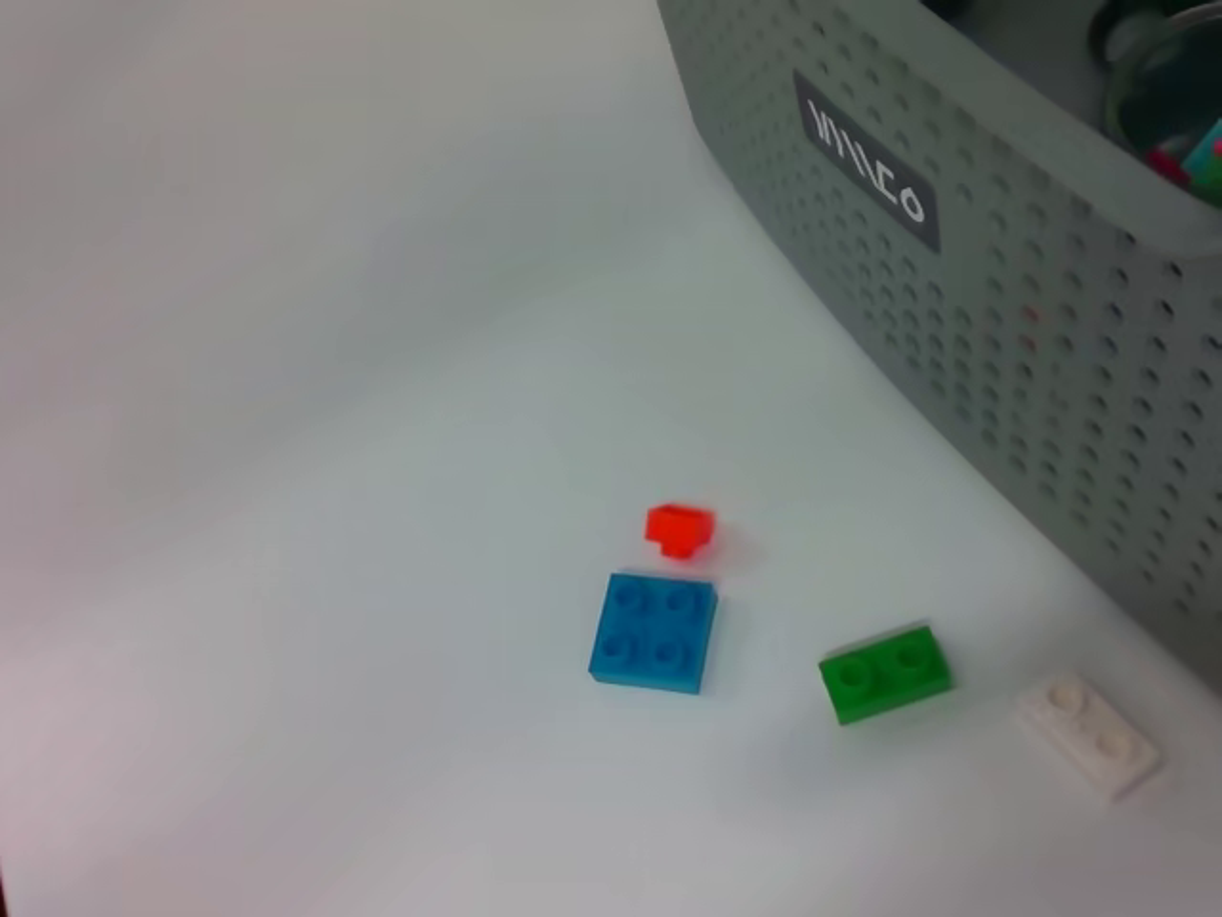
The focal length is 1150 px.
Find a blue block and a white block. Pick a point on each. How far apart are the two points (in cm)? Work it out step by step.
Blue block: at (655, 625), depth ~ 32.7 cm
White block: at (1066, 711), depth ~ 28.7 cm
Difference in the image plane ~ 10.1 cm
Depth difference = 32.7 - 28.7 = 4.0 cm
Straight-line distance = sqrt(difference in the image plane**2 + depth difference**2) = sqrt(10.1**2 + 4.0**2) = 10.9 cm
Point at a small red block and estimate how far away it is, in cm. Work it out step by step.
Pixel: (680, 530)
Edge pixels: (646, 527), (710, 536)
Size in pixels = sqrt((710 - 646)**2 + (536 - 527)**2) = 65 px
Real size ~ 1.9 cm
Depth = focal length * real size / size in pixels = 1150 * 1.9 / 65 = 33.6 cm
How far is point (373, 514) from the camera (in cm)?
38.4
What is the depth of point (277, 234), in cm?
46.4
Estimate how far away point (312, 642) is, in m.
0.37
